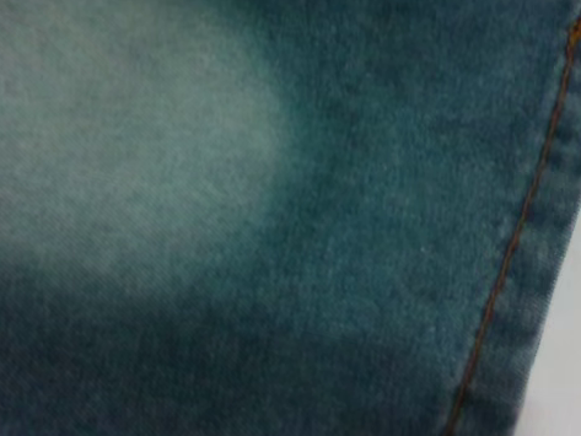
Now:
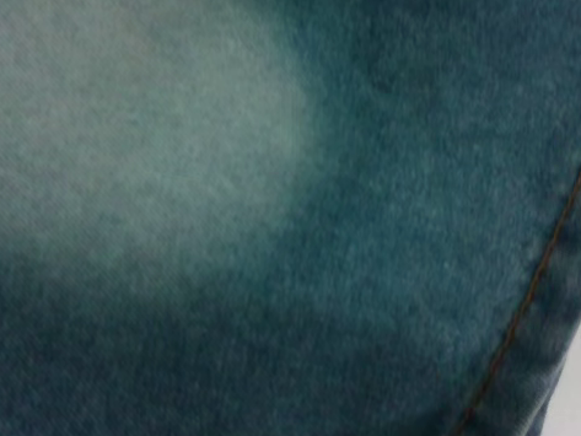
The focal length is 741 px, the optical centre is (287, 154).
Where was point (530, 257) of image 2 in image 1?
[501, 235]
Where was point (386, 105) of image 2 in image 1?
[354, 104]
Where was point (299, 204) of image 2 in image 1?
[279, 202]
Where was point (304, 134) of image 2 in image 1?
[279, 137]
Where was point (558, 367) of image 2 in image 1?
[537, 339]
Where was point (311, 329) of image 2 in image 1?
[298, 319]
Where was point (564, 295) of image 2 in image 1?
[536, 269]
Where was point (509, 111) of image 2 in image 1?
[471, 101]
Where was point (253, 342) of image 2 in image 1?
[244, 334]
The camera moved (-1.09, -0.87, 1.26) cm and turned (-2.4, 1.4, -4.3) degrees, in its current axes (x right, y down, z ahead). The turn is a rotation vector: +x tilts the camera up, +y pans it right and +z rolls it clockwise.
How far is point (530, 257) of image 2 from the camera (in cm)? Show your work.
Same point in image 1: (501, 235)
Lens distortion: small
Without the rotation = (501, 235) rotated by (2.4, -1.4, 4.3) degrees = (475, 218)
Parallax in x = 475 - 530 = -55 px
Pixels from centre = 475 - 287 = 188 px
Depth = (focal length · move right - pixels from centre · move ahead) / parallax = (741 · (-1.09) - 188 · 1.26) / (-55) = (-807.69 - 236.88) / (-55) = -1044.57 / (-55) = 19.0 cm
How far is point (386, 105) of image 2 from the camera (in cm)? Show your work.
Same point in image 1: (354, 104)
Lens distortion: small
Without the rotation = (354, 104) rotated by (2.4, -1.4, 4.3) degrees = (341, 77)
Parallax in x = 341 - 386 = -45 px
Pixels from centre = 341 - 287 = 54 px
Depth = (focal length · move right - pixels from centre · move ahead) / parallax = (741 · (-1.09) - 54 · 1.26) / (-45) = (-807.69 - 68.04) / (-45) = -875.73 / (-45) = 19.5 cm
